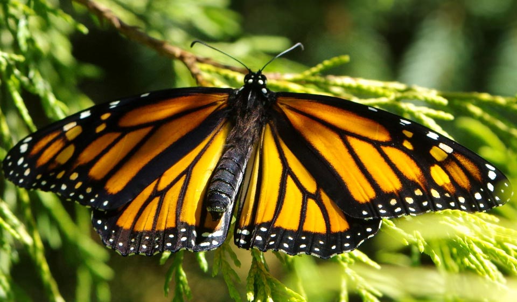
depth reading for the butterfly at x=247, y=165 - 147 millimetres.
the butterfly at x=247, y=165 size along longest axis - 94 millimetres.
